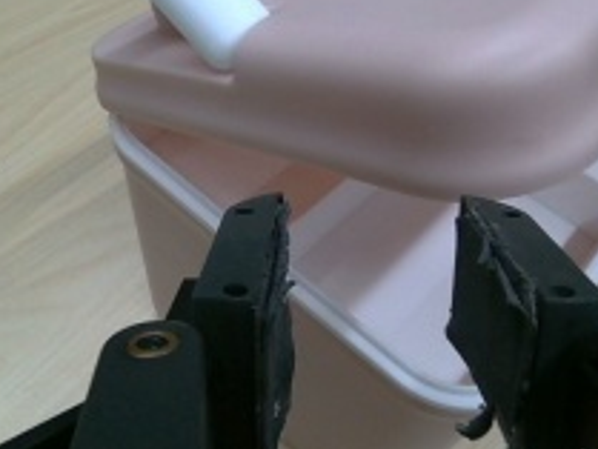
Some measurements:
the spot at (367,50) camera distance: 5 in
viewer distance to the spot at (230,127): 6 in
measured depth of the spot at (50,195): 14 in
